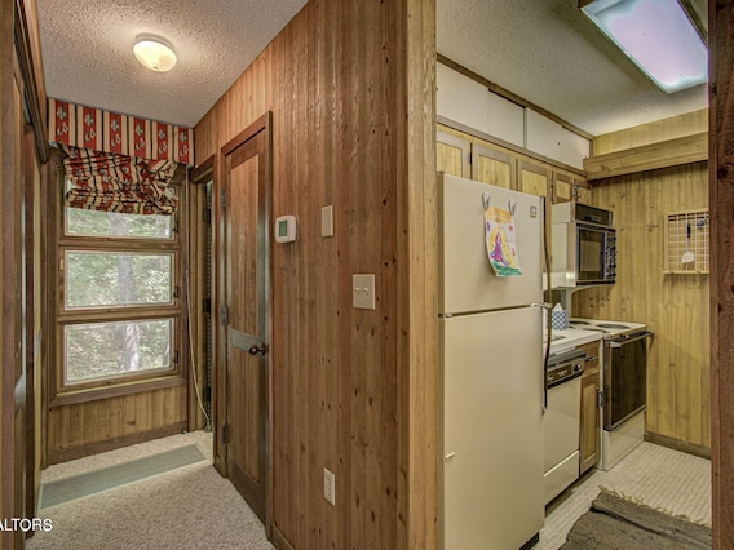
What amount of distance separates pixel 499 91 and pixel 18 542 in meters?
3.43

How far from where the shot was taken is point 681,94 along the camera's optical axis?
2900 mm

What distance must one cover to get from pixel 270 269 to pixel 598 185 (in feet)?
10.7

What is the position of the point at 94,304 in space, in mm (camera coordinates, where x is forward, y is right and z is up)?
(2900, -2156, -230)

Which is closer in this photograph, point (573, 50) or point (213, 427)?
point (573, 50)

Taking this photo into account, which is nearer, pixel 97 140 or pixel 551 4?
pixel 551 4

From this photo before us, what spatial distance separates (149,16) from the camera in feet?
5.83

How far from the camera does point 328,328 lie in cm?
159

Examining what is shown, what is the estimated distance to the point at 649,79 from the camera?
268cm

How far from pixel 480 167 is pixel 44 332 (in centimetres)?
319

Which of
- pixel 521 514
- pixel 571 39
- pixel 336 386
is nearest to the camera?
pixel 336 386

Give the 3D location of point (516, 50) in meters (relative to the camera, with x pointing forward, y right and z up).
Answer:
(2.21, 0.85, 1.28)

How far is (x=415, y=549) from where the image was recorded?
4.02 feet

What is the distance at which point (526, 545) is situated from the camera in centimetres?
192

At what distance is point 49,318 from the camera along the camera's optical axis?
268cm

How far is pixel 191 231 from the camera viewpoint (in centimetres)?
328

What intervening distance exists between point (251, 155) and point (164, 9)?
0.78 m

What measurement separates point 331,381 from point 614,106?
3.08m

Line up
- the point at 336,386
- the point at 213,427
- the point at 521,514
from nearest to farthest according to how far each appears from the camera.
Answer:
the point at 336,386
the point at 521,514
the point at 213,427

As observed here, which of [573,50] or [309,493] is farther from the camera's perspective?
[573,50]

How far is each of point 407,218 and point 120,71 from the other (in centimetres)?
220

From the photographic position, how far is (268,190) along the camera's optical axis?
2038 millimetres

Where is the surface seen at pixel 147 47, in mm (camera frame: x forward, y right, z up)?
(1901, -1131, 1174)
